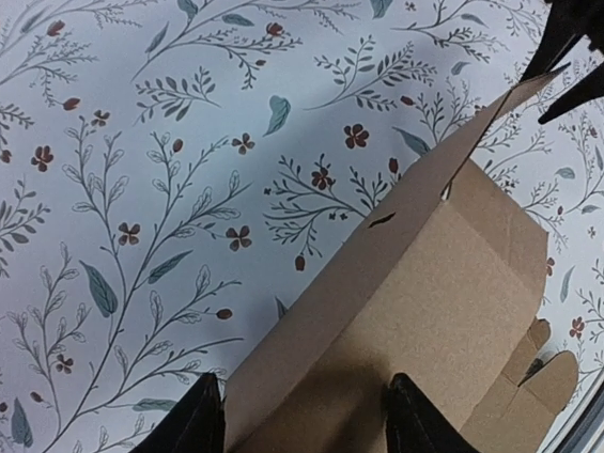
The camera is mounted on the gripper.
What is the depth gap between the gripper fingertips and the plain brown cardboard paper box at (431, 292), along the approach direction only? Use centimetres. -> 2.1 cm.
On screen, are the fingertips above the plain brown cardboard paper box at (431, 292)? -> No.
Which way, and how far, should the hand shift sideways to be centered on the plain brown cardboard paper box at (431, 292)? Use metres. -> Right by 0.038 m.
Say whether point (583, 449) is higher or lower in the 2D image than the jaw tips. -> Lower.
